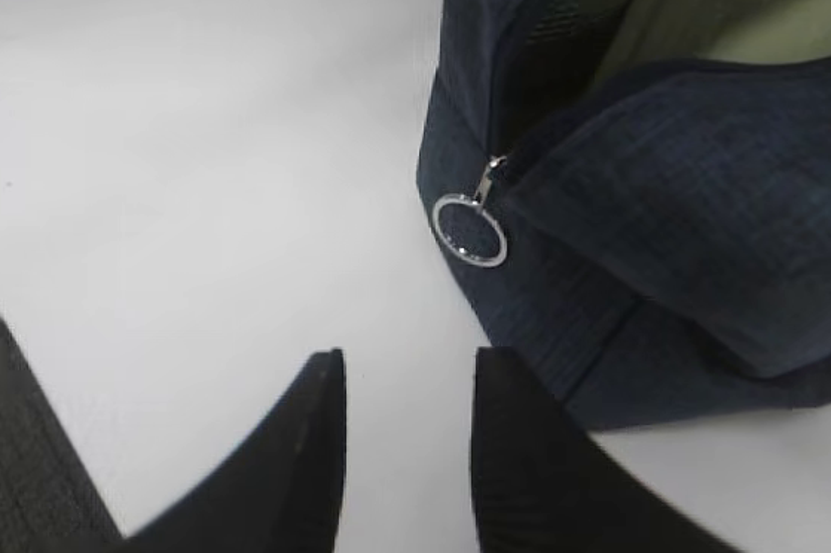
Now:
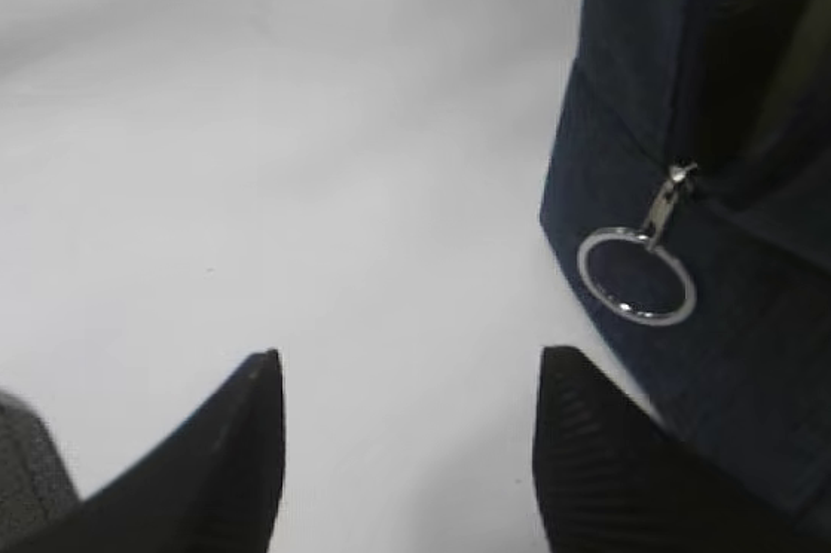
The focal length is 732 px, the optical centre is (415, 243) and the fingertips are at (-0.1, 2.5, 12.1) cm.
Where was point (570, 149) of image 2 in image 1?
[434, 134]
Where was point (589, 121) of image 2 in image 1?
[445, 115]
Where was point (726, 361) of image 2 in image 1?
[523, 293]
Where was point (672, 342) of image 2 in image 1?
[494, 279]
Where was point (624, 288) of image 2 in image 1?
[463, 238]
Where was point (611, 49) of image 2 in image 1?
[456, 70]
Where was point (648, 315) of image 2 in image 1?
[478, 258]
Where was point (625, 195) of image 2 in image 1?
[466, 171]
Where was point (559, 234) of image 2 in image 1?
[427, 195]
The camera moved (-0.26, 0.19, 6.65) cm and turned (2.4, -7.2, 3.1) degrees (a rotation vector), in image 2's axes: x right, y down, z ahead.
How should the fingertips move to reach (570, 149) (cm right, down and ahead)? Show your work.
In image 1: (434, 134)
Lens distortion: small
Without the rotation = (434, 134) rotated by (-2.4, 7.2, -3.1) degrees = (521, 161)
Disparity in x = 521 - 570 = -49 px
Pixels from centre = 521 - 415 = 106 px
Depth = (focal length · move right - pixels from centre · move ahead) / disparity = (732 · (-0.26) - 106 · 6.65) / (-49) = (-190.32 - 704.9) / (-49) = -895.22 / (-49) = 18.3 cm
Right of the camera = (x - centre x) · depth / focal length = (570 - 415) · 18.3 / 732 = 3.9 cm
Down from the camera = (y - centre y) · depth / focal length = (149 - 243) · 18.3 / 732 = -2.4 cm
Offset = (right, down, depth) - fingertips = (3.9, -2.4, 18.3) - (-0.1, 2.5, 12.1) = (4.0, -4.9, 6.2) cm
If I closed now, would that point be between the fingertips? no
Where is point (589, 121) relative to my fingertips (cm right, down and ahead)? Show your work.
In image 1: (445, 115)
Lens distortion: small
Without the rotation = (445, 115) rotated by (-2.4, 7.2, -3.1) degrees = (531, 141)
Disparity in x = 531 - 589 = -58 px
Pixels from centre = 531 - 415 = 116 px
Depth = (focal length · move right - pixels from centre · move ahead) / disparity = (732 · (-0.26) - 116 · 6.65) / (-58) = (-190.32 - 771.4) / (-58) = -961.72 / (-58) = 16.6 cm
Right of the camera = (x - centre x) · depth / focal length = (589 - 415) · 16.6 / 732 = 3.9 cm
Down from the camera = (y - centre y) · depth / focal length = (121 - 243) · 16.6 / 732 = -2.8 cm
Offset = (right, down, depth) - fingertips = (3.9, -2.8, 16.6) - (-0.1, 2.5, 12.1) = (4.0, -5.3, 4.5) cm
If I closed now, would that point be between the fingertips? no
